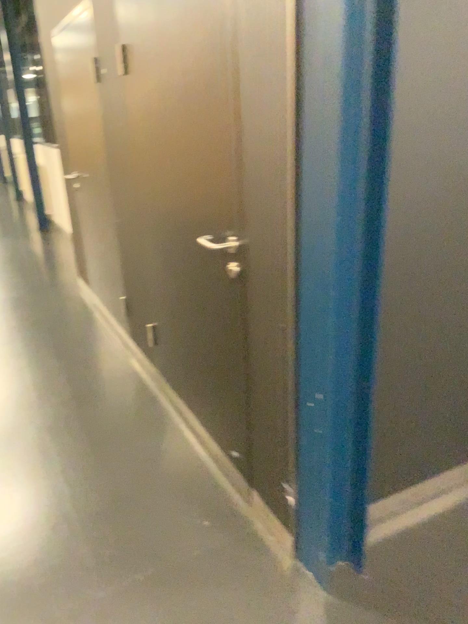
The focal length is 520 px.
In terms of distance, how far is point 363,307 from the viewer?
4.76 ft

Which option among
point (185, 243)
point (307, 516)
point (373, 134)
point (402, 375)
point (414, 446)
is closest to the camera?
point (373, 134)

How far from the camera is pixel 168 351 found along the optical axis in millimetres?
2586

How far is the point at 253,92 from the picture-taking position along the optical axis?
1398 mm

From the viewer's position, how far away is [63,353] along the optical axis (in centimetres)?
334

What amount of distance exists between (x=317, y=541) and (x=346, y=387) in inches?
20.0

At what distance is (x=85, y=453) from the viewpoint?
2.33 meters

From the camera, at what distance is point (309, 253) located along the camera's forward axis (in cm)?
132

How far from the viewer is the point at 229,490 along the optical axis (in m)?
2.07

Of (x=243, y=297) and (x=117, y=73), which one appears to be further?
(x=117, y=73)

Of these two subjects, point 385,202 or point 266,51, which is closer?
point 266,51

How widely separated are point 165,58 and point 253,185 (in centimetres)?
75

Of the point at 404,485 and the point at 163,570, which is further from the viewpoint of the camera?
the point at 404,485

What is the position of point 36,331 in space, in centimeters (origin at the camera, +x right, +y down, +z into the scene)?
(-141, 19, 373)

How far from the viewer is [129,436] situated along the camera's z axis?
8.02 feet

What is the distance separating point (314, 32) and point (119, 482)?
1.78 meters

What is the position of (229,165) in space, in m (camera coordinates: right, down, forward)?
(-0.01, -0.43, 1.62)

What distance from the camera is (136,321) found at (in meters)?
3.07

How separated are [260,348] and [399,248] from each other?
52 cm

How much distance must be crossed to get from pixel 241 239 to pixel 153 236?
3.00 feet

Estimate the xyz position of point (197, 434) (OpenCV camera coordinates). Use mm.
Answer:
(-164, 595, 2410)

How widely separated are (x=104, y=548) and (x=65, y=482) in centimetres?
43

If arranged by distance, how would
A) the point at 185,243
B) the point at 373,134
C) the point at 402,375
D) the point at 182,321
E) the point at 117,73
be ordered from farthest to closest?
the point at 117,73
the point at 182,321
the point at 185,243
the point at 402,375
the point at 373,134
